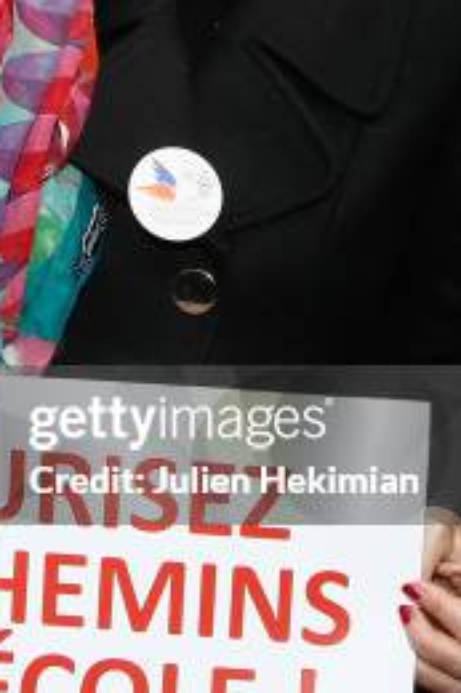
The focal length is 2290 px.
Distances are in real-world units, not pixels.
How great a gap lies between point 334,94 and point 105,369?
37 centimetres

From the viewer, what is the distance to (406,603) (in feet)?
7.36

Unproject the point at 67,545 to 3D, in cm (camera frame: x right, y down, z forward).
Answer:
(-16, 20, 228)

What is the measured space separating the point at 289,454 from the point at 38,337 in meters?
0.32

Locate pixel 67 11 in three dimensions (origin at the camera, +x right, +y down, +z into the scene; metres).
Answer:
(-0.17, -0.35, 2.38)

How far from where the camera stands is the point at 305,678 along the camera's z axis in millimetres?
2259

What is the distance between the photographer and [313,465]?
2.26 metres

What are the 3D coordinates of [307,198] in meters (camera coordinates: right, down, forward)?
(0.08, -0.15, 2.36)

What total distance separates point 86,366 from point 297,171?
0.98 ft

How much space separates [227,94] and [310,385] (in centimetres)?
32

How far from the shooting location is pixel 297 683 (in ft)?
7.41

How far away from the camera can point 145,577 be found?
2.28 m

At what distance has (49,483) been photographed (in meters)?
2.29

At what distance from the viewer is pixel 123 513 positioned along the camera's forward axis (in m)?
2.29

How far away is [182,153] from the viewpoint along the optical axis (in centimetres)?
236

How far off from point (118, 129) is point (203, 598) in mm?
491

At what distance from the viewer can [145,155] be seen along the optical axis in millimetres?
2360

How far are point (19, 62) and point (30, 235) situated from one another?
18 centimetres
